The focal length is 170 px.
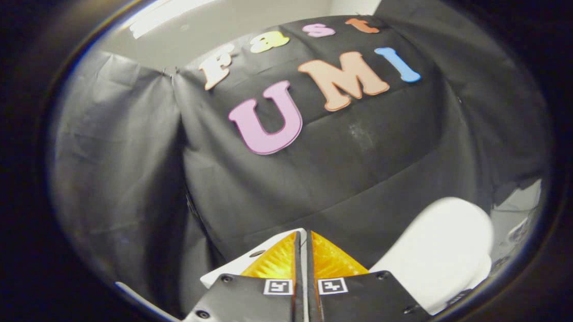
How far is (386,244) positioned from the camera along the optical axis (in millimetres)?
532

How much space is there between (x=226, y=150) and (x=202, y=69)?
22.86 inches

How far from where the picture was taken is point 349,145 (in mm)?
593

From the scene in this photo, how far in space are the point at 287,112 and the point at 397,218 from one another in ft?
2.187

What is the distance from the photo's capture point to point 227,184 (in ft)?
2.137

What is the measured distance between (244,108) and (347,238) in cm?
74.0

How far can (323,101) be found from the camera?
610 millimetres

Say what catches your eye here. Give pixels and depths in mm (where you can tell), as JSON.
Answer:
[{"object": "pale ceiling", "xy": [261, 6]}, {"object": "smooth white plastic toilet lid", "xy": [232, 269]}, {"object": "strip light", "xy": [178, 3]}, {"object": "booth wall", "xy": [291, 180], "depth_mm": 619}]

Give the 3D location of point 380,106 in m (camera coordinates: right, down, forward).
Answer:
(0.376, -0.260, 0.575)

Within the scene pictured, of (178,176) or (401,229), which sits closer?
(401,229)

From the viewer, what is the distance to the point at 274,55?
0.647m

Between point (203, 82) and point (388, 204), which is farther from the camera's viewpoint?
point (203, 82)

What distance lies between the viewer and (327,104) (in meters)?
0.603

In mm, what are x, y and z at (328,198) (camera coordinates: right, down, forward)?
(155, 161, 595)

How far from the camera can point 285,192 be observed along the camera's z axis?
618 mm

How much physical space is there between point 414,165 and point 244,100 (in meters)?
0.788

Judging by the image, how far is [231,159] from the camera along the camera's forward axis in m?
0.658
